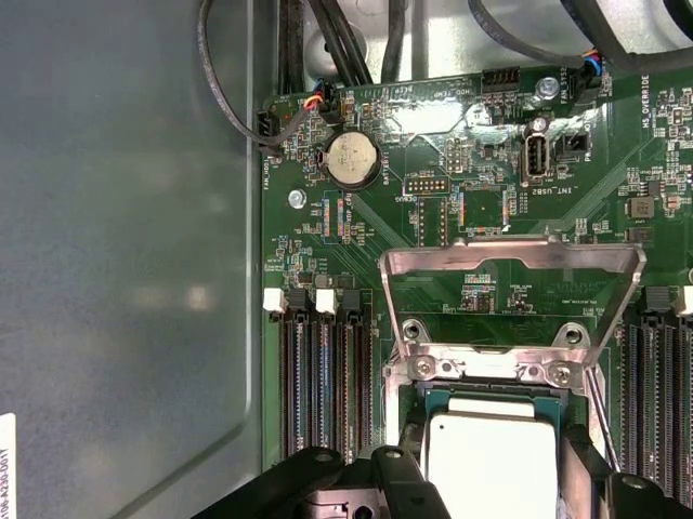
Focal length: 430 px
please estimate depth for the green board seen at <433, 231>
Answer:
14.0 centimeters.
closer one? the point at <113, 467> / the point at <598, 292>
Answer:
The point at <113, 467>.
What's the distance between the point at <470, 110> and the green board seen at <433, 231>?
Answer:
4.0 centimeters.
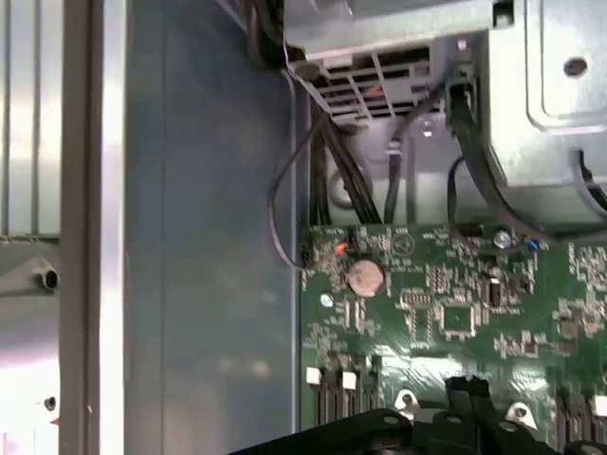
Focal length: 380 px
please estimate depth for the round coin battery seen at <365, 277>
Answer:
18.1 centimeters.
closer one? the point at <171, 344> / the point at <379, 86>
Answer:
The point at <171, 344>.
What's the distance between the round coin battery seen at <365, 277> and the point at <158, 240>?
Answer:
10.6 centimeters.
